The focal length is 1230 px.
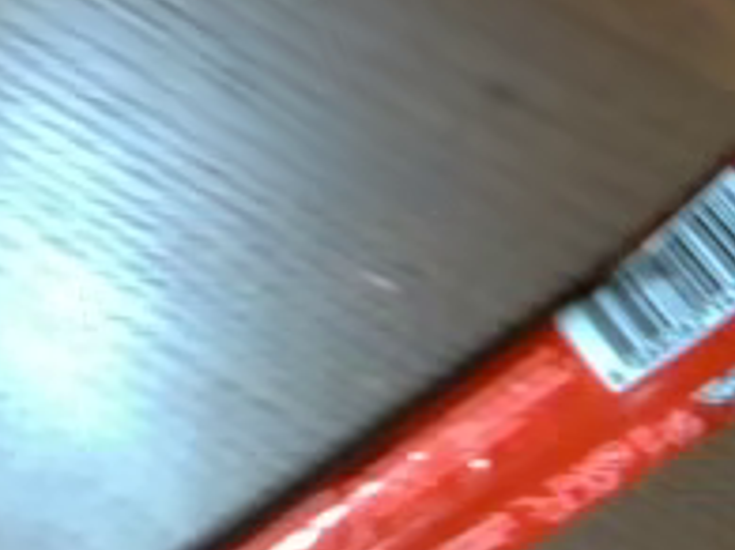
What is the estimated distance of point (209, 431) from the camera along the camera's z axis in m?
0.211

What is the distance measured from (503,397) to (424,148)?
41 millimetres

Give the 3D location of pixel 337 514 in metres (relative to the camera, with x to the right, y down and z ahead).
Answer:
(-0.006, 0.040, 0.210)

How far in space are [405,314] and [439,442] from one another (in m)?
0.021

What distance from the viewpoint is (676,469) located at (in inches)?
8.06

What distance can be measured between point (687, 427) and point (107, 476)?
0.318 ft

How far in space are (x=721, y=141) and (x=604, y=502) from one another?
63 mm

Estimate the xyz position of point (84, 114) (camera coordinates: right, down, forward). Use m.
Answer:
(-0.045, -0.025, 0.189)

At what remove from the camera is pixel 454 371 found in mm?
202

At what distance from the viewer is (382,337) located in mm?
200

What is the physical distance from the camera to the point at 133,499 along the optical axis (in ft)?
0.716

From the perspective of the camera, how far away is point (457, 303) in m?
0.196

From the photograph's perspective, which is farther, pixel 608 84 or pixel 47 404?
pixel 47 404

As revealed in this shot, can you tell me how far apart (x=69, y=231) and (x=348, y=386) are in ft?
0.172

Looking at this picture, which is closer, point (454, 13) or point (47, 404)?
point (454, 13)

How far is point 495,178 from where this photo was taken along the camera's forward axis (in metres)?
0.188

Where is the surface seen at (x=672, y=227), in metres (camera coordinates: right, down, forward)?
(0.044, -0.007, 0.187)

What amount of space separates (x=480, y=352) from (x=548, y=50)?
5.0cm

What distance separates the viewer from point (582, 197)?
18.8 cm

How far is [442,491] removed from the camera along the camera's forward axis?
20.5 cm

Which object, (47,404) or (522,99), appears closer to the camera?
(522,99)
